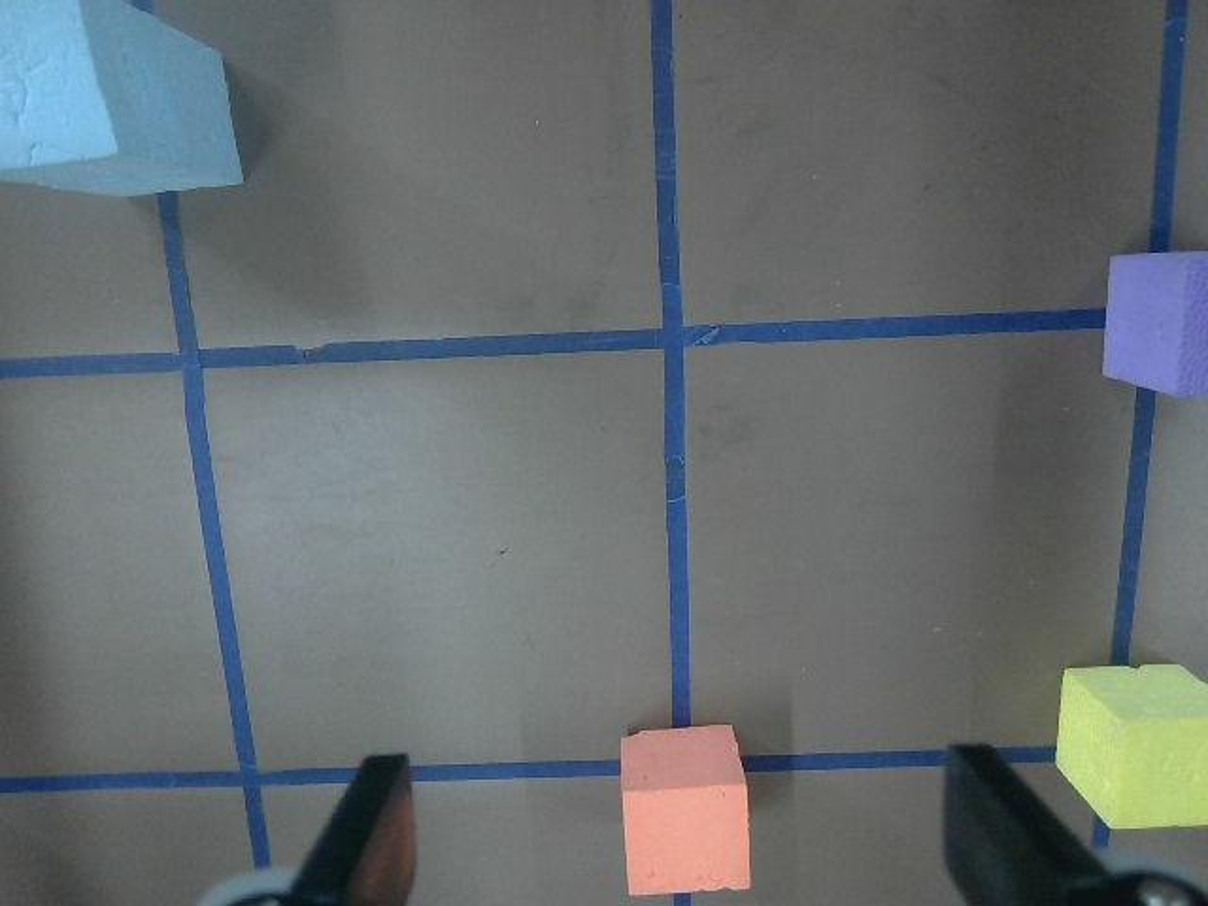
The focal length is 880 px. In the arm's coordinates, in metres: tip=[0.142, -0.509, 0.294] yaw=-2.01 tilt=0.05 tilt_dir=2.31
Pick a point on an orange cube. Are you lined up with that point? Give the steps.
Orange cube: pixel (682, 774)
Where the gripper would land: (642, 474)
Gap right in the picture ~ 0.016 m
Gap up in the picture ~ -0.147 m
Picture right, in the arm's axes = (cos(yaw), sin(yaw)) = (cos(-2.01), sin(-2.01)) = (-0.425, -0.905)
Picture up, in the arm's axes = (-sin(yaw), cos(yaw)) = (0.905, -0.425)
Move = gap right * picture right + gap up * picture up = 0.016 * (-0.425, -0.905) + (-0.147) * (0.905, -0.425) = (-0.140, 0.048) m
Target = tip + move = (0.142, -0.509) + (-0.140, 0.048) = (0.002, -0.461) m
Distance to move = sqrt((-0.140)**2 + 0.048**2) = 0.148 m
Lined up (within 0.02 m)? 0.148 >= 0.02, so no
